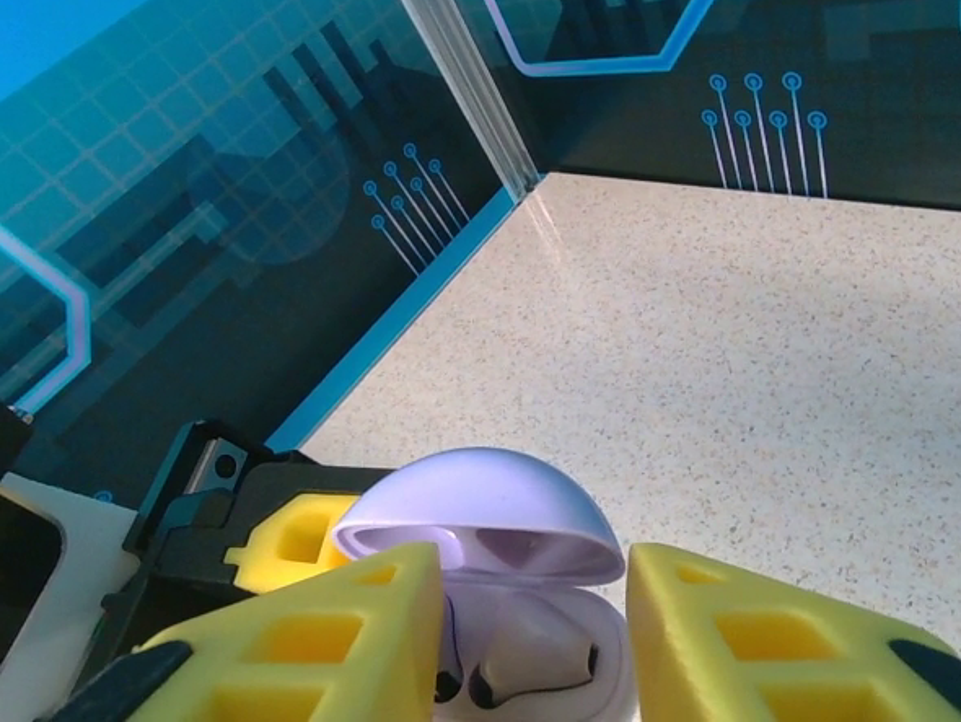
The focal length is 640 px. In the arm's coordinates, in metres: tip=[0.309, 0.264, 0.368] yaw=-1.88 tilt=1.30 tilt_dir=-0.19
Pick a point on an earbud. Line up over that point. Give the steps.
Earbud: pixel (546, 657)
Going straight down, the gripper lands at: (571, 616)
Offset right in the image ≈ -0.006 m
Offset up in the image ≈ -0.005 m
Image right, in the arm's axes = (cos(yaw), sin(yaw)) = (cos(-1.88), sin(-1.88)) = (-0.304, -0.953)
Image up, in the arm's axes = (-sin(yaw), cos(yaw)) = (0.953, -0.304)
Move = offset right × image right + offset up × image up = -0.006 × (-0.304, -0.953) + (-0.005) × (0.953, -0.304) = (-0.003, 0.007) m
Goal = tip + move = (0.309, 0.264) + (-0.003, 0.007) = (0.306, 0.271) m
Length of the move = √((-0.003)² + 0.007²) = 0.008 m
Lined up already (within 0.02 m)? 0.008 < 0.02, so yes
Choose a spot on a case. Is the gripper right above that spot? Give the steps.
Case: pixel (489, 501)
Going straight down, the gripper lands at: (571, 616)
Offset right in the image ≈ -0.004 m
Offset up in the image ≈ 0.008 m
Image right, in the arm's axes = (cos(yaw), sin(yaw)) = (cos(-1.88), sin(-1.88)) = (-0.304, -0.953)
Image up, in the arm's axes = (-sin(yaw), cos(yaw)) = (0.953, -0.304)
Move = offset right × image right + offset up × image up = -0.004 × (-0.304, -0.953) + 0.008 × (0.953, -0.304) = (0.009, 0.001) m
Goal = tip + move = (0.309, 0.264) + (0.009, 0.001) = (0.318, 0.265) m
Length of the move = √(0.009² + 0.001²) = 0.009 m
Lined up (within 0.02 m)? 0.009 < 0.02, so yes
